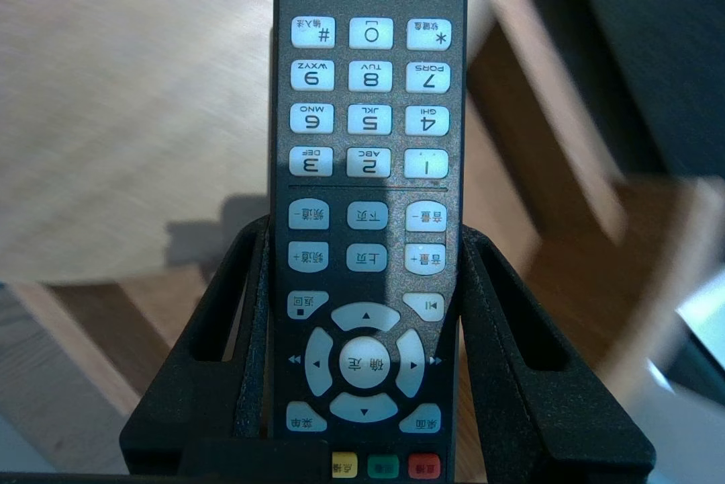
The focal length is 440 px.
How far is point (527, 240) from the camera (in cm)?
28.8
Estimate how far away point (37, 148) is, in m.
0.182
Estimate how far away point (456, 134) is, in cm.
8.4
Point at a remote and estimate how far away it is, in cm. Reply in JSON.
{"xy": [368, 62], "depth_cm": 8.3}
